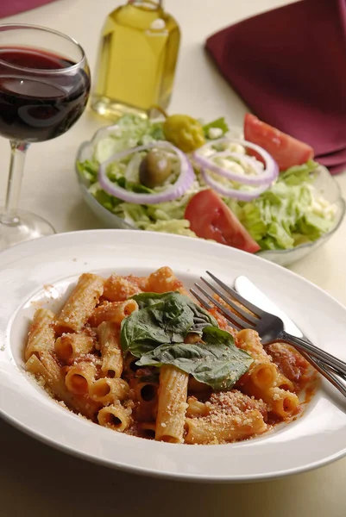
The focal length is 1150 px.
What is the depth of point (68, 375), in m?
0.639
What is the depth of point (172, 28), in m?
0.934
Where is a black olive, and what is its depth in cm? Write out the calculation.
Pixel: (154, 169)
Opposite edges: (147, 187), (162, 151)
Size in pixels = sqrt((162 - 147)**2 + (187 - 151)**2) = 39 px
True size ~ 2.9 cm
Distance = focal length * true size / size in pixels = 1150 * 2.9 / 39 = 85.5 cm
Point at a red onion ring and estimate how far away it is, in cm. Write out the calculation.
Pixel: (148, 197)
Opposite edges: (98, 180), (194, 175)
Size in pixels = sqrt((194 - 98)**2 + (180 - 175)**2) = 96 px
True size ~ 7.1 cm
Distance = focal length * true size / size in pixels = 1150 * 7.1 / 96 = 85.1 cm
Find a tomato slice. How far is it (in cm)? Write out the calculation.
Pixel: (217, 221)
Opposite edges: (190, 200), (257, 251)
Size in pixels = sqrt((257 - 190)**2 + (251 - 200)**2) = 84 px
True size ~ 6.1 cm
Distance = focal length * true size / size in pixels = 1150 * 6.1 / 84 = 83.5 cm
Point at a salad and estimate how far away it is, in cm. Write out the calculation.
Pixel: (210, 181)
Opposite edges: (79, 162), (335, 207)
Size in pixels = sqrt((335 - 79)**2 + (207 - 162)**2) = 260 px
True size ~ 19.6 cm
Distance = focal length * true size / size in pixels = 1150 * 19.6 / 260 = 86.7 cm
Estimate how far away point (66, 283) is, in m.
0.707
